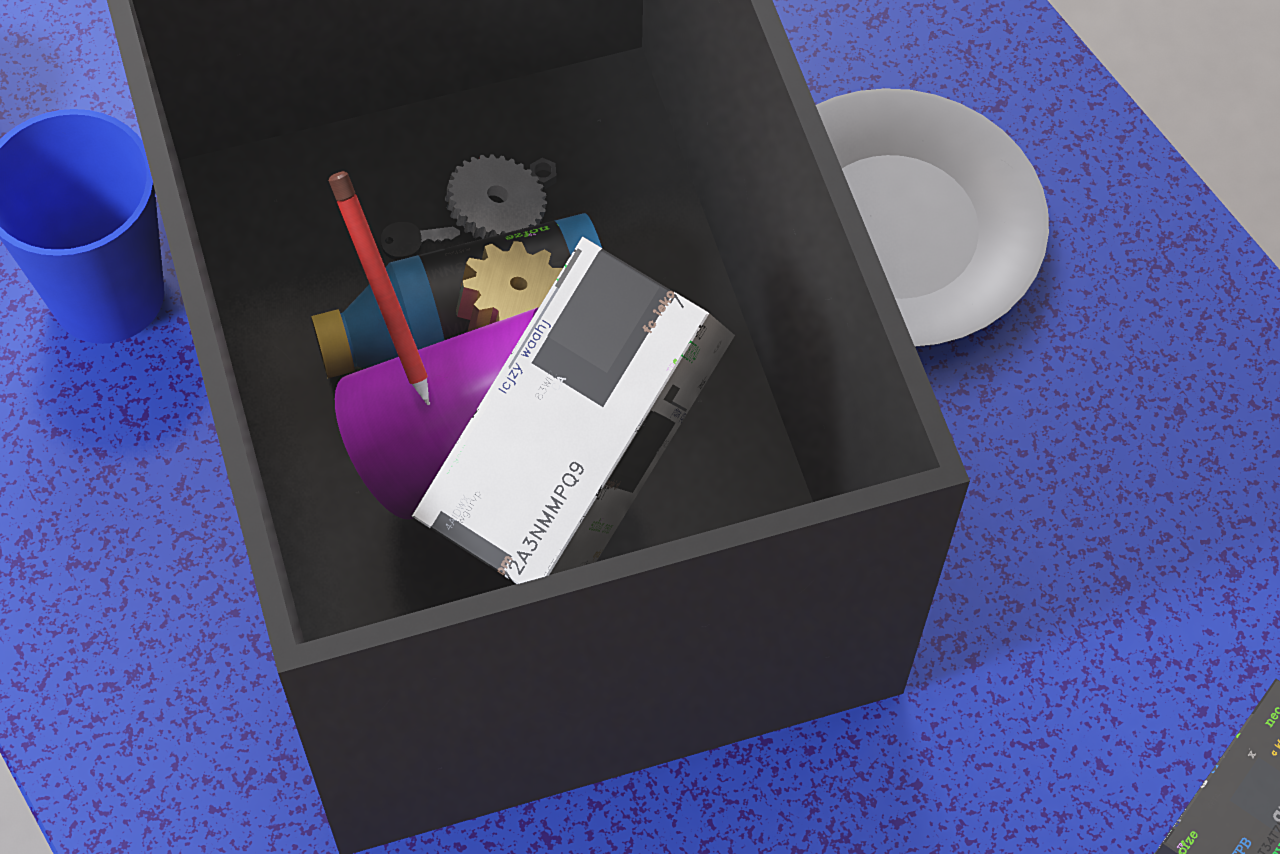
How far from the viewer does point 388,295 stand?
0.992m

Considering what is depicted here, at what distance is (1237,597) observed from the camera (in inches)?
42.97

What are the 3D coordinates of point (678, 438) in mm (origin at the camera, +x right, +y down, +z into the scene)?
(18, 5, 1122)

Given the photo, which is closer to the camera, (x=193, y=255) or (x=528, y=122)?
(x=193, y=255)

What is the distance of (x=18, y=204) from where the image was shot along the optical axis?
1.102 meters

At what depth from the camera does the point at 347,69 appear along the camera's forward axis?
116.6 centimetres

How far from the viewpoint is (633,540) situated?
109.7cm

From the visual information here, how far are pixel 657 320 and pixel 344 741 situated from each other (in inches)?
7.96

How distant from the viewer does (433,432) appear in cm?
101.4

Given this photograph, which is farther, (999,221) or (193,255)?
(999,221)

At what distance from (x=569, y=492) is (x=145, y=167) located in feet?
0.936

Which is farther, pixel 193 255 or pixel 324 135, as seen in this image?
pixel 324 135

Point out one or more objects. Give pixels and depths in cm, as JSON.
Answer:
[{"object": "pen", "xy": [380, 282], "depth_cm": 98.9}, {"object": "key", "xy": [412, 239], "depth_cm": 116.6}]

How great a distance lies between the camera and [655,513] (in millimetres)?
1104

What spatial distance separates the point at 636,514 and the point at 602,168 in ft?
0.630

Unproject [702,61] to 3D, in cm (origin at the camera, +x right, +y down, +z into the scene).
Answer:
(2.9, -16.8, 109.1)

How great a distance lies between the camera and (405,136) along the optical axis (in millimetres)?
1197

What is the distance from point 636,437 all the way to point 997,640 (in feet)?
0.795
